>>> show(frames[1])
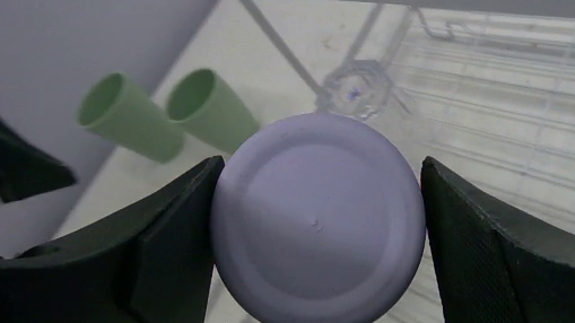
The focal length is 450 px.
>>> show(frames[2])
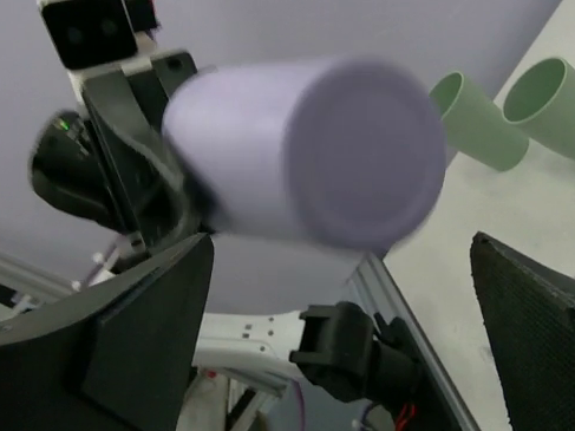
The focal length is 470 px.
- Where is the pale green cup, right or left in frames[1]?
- Left.
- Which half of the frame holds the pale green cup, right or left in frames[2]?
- Right.
